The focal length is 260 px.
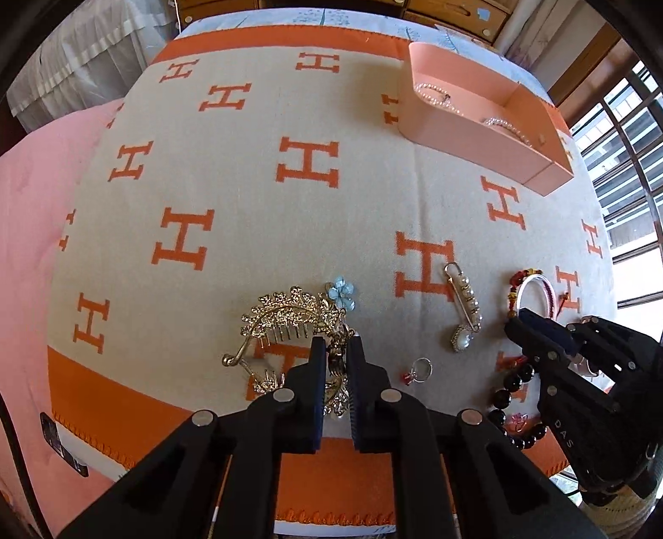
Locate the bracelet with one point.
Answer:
[540, 288]

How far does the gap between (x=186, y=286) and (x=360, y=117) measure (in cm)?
19.2

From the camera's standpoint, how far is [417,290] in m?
0.167

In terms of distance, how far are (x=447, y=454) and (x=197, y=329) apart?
0.503ft

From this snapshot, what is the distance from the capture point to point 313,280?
0.535 feet

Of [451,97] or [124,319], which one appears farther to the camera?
[451,97]

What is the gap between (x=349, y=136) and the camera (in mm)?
192

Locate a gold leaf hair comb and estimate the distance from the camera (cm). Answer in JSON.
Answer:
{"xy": [281, 318], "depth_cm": 12.7}

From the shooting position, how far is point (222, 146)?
182 millimetres

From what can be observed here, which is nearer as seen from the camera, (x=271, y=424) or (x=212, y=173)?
(x=271, y=424)

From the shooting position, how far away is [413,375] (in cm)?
15.1

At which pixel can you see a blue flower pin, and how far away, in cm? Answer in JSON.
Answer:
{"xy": [341, 293], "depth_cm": 15.0}

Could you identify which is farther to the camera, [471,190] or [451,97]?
[451,97]

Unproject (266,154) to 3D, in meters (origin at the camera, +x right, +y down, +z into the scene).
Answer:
(-0.050, -0.088, 0.182)

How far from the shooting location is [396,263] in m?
0.170

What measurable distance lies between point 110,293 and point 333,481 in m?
0.213

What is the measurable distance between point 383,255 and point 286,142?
0.115m

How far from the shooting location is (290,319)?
127 millimetres

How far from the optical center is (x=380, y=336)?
158mm

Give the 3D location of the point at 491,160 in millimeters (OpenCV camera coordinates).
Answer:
(143, -99, 188)
